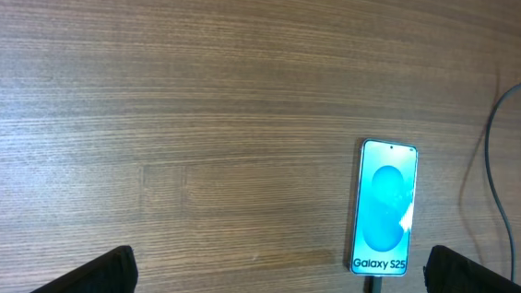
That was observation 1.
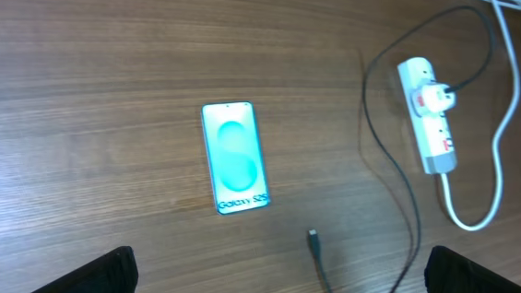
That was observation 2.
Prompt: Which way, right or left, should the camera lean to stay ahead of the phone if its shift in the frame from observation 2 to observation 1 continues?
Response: Right.

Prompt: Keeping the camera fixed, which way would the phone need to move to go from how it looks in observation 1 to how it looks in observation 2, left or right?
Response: Left.

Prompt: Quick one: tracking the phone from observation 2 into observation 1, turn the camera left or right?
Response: Right.

